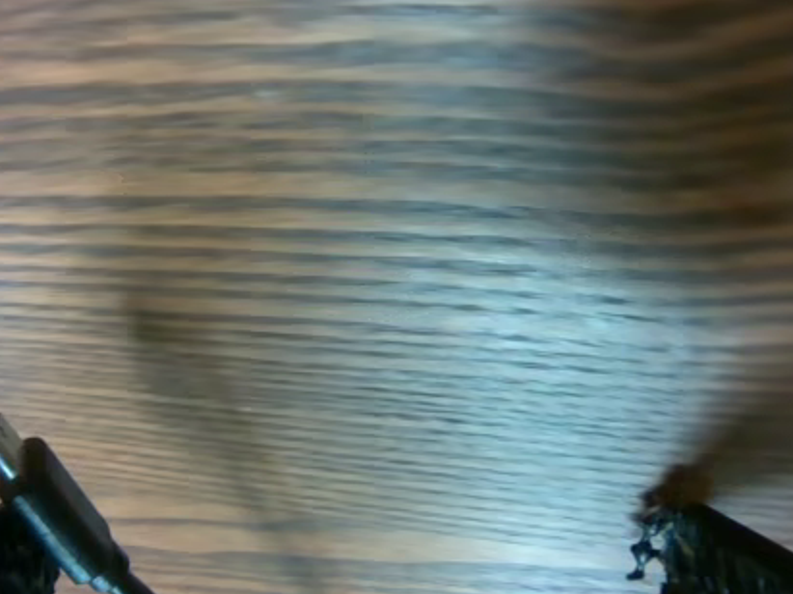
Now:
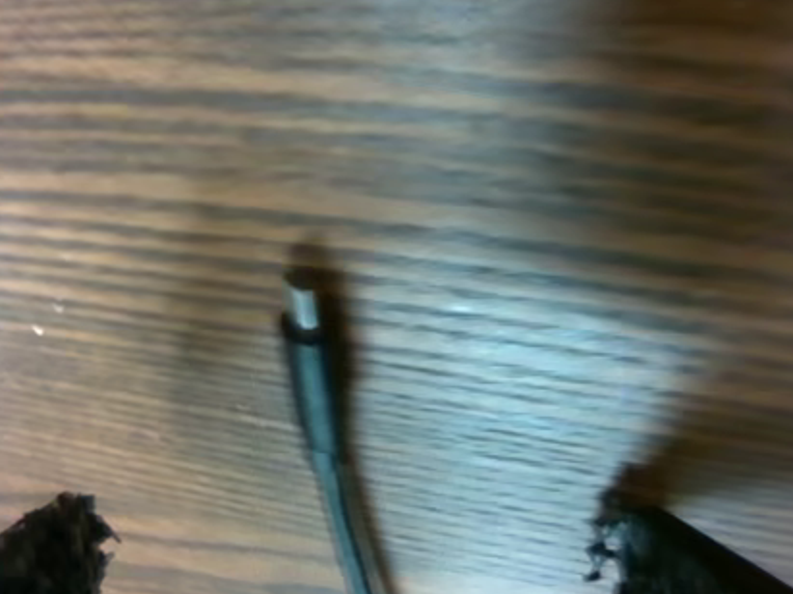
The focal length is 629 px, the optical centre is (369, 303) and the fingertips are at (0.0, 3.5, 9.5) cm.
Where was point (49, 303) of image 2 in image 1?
out of view
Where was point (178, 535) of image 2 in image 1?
[121, 513]
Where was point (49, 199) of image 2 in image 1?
out of view
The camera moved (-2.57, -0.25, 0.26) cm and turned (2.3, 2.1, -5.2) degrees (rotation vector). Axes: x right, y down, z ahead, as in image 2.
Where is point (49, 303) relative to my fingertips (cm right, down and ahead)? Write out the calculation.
Match in image 1: out of view, so can't triangulate
Depth ≈ 11.2 cm
Right of the camera = (x - centre x) × depth / focal length = (49 - 369) × 11.2 / 629 = -5.7 cm
Down from the camera = (y - centre y) × depth / focal length = (303 - 303) × 11.2 / 629 = 0.0 cm
From the fingertips = (right, down, depth) - fingertips = (-5.7, 0.0, 11.2) - (0.0, 3.5, 9.5) = (-5.7, -3.5, 1.7) cm
Would closing now pinch that exact spot? no
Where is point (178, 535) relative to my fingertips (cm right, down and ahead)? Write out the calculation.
Match in image 1: (121, 513)
Lens distortion: small
Corrected for the turn = (121, 513) rotated by (-2.3, -2.1, 5.2) degrees = (70, 520)
Disparity in x = 70 - 178 = -108 px
Pixels from centre = 70 - 369 = -299 px
Depth = (focal length × move right - pixels from centre × move ahead) / disparity = (629 × (-2.57) - (-299) × 0.26) / (-108) = (-1616.53 - (-77.74)) / (-108) = -1538.79 / (-108) = 14.2 cm
Right of the camera = (x - centre x) × depth / focal length = (178 - 369) × 14.2 / 629 = -4.3 cm
Down from the camera = (y - centre y) × depth / focal length = (535 - 303) × 14.2 / 629 = 5.2 cm
From the fingertips = (right, down, depth) - fingertips = (-4.3, 5.2, 14.2) - (0.0, 3.5, 9.5) = (-4.3, 1.7, 4.7) cm
Would closing now pinch that exact spot? no
